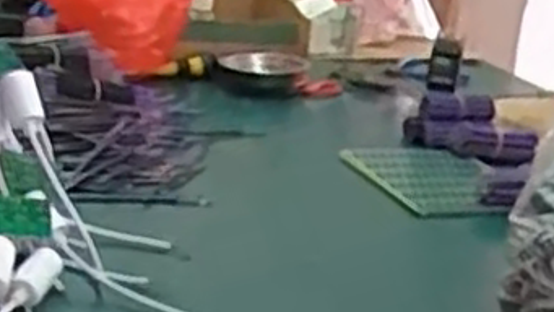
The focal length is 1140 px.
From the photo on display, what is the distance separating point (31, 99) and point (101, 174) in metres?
0.25

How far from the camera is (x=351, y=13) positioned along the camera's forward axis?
6.507 ft

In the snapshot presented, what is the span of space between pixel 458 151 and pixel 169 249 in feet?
1.72

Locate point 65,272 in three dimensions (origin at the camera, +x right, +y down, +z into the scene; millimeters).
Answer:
(-176, 97, 944)

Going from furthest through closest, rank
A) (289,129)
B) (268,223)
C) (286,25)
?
(286,25), (289,129), (268,223)

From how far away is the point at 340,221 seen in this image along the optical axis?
123.2 centimetres

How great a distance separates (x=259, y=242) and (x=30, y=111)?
29.9 centimetres

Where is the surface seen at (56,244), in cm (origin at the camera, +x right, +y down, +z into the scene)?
(-18.4, 7.4, 94.7)

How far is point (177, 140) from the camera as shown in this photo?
1.36 meters

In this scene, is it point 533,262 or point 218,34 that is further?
point 218,34

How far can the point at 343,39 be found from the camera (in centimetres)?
202.0

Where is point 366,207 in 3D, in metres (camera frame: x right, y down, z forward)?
(0.098, 0.056, 1.269)

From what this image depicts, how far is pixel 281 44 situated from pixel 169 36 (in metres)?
0.21

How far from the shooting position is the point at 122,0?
1.66 meters

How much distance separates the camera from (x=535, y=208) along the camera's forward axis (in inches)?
36.87

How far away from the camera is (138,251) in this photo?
1053 millimetres

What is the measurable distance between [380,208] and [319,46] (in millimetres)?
798

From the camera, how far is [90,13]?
1675 mm

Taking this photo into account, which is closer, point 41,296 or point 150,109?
point 41,296

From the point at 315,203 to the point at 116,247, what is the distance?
285 mm

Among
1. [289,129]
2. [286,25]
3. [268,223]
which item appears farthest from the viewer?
[286,25]

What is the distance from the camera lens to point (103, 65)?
4.528 ft
